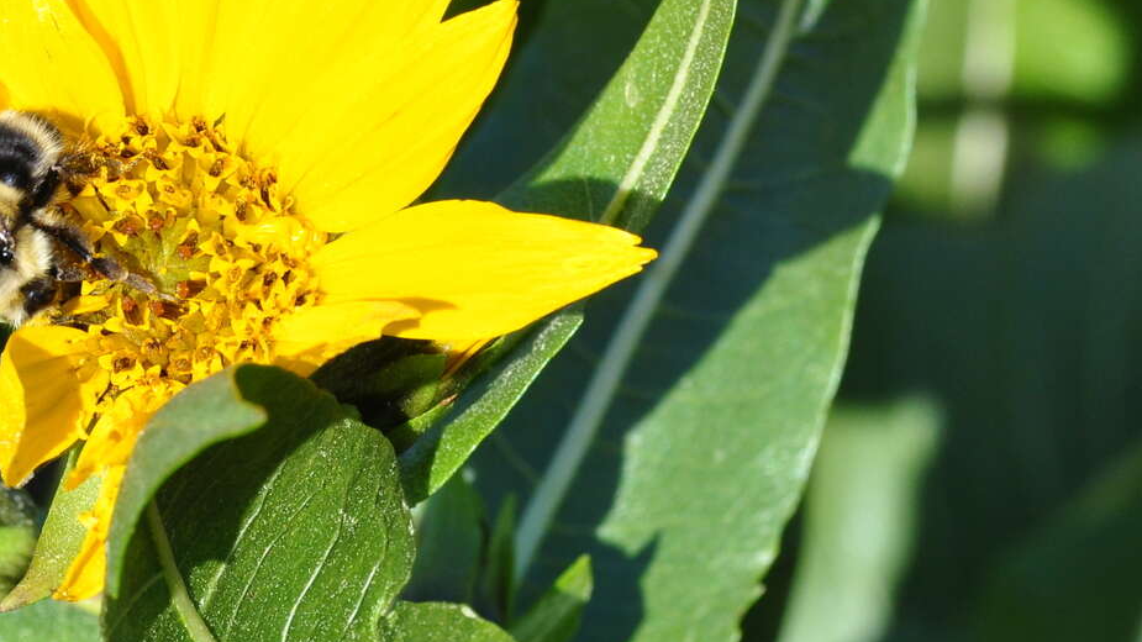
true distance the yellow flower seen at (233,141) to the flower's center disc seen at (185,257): 1 cm
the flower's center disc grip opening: 2 cm
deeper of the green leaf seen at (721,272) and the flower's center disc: the green leaf
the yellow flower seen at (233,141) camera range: 22 cm
